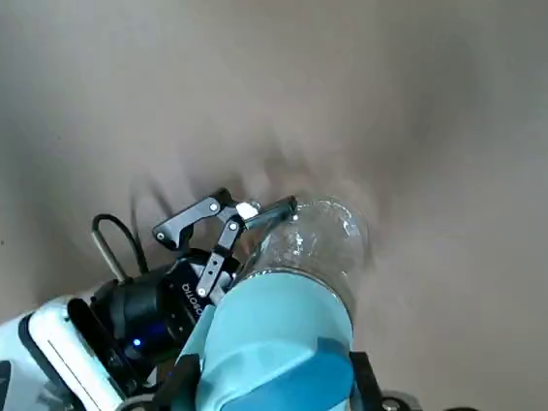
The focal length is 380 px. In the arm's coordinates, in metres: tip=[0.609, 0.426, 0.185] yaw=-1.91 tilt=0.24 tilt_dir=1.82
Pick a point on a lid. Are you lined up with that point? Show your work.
Lid: at (277, 325)
Going straight down, the gripper lands at: (275, 365)
Gap right in the image: about 0.004 m
Gap up in the image: about 0.024 m
Image right, in the arm's axes = (cos(yaw), sin(yaw)) = (cos(-1.91), sin(-1.91)) = (-0.333, -0.943)
Image up, in the arm's axes = (-sin(yaw), cos(yaw)) = (0.943, -0.333)
Move = gap right * image right + gap up * image up = 0.004 * (-0.333, -0.943) + 0.024 * (0.943, -0.333) = (0.021, -0.012) m
Target = tip + move = (0.609, 0.426) + (0.021, -0.012) = (0.630, 0.414) m
Distance to move = sqrt(0.021^2 + (-0.012)^2) = 0.024 m
Lined up (within 0.02 m)? 0.024 >= 0.02, so no
